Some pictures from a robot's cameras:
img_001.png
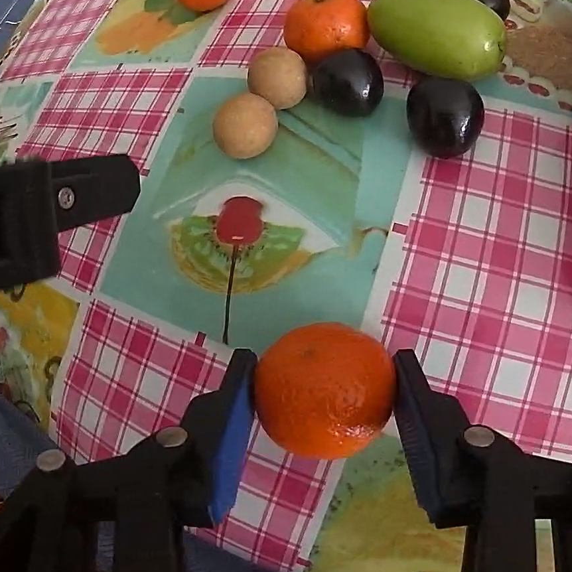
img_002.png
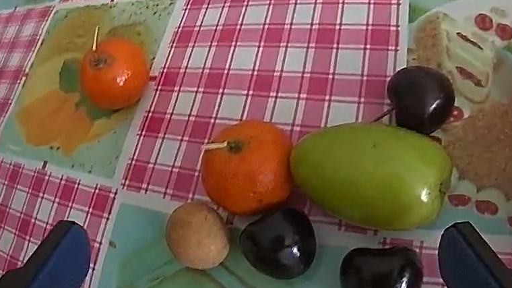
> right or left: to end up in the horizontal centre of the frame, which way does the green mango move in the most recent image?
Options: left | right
left
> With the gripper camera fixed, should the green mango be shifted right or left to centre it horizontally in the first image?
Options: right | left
left
